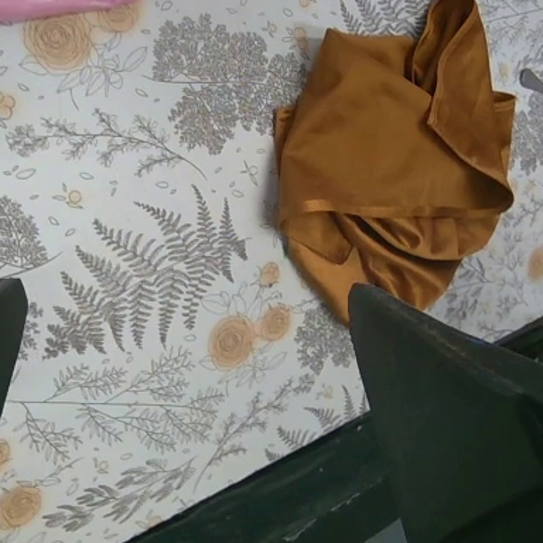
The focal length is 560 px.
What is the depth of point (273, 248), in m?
0.412
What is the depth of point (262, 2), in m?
0.380
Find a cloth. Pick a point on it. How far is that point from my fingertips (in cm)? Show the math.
Where the fingertips would meet: pixel (184, 294), depth ≈ 14.9 cm
Cloth: pixel (393, 140), depth ≈ 41.1 cm
Forward = object depth - fingertip depth = 41.1 - 14.9 = 26.2 cm
Right of the fingertips ≈ 15.3 cm
Down from the fingertips ≈ -8.2 cm
Distance = √(forward² + right² + down²) = √(26.2² + 15.3² + (-8.2)²) = 31.4 cm
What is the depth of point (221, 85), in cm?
37.2
